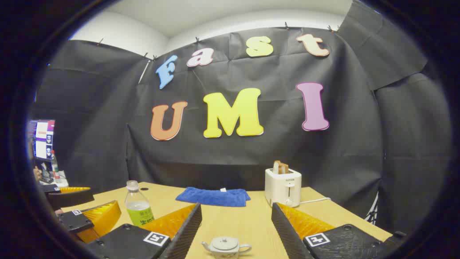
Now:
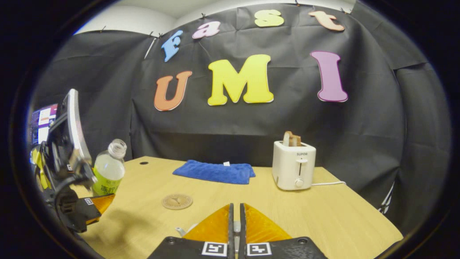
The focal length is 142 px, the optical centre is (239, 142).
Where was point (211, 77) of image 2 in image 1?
[206, 110]
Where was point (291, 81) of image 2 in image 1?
[278, 114]
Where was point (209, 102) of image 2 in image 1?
[205, 134]
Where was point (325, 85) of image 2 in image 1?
[309, 115]
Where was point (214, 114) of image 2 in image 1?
[210, 146]
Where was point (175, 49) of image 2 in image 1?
[170, 76]
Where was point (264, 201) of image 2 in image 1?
[261, 219]
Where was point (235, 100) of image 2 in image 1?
[229, 133]
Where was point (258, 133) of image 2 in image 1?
[250, 163]
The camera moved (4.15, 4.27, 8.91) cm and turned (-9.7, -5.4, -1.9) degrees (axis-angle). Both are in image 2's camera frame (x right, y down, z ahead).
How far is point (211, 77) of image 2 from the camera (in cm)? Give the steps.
Match in image 1: (206, 110)
Lens distortion: too large to triangulate
Depth by eye ≈ 73.7 cm
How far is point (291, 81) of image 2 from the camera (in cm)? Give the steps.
Match in image 1: (278, 114)
Lens distortion: too large to triangulate
Depth by eye ≈ 58.7 cm
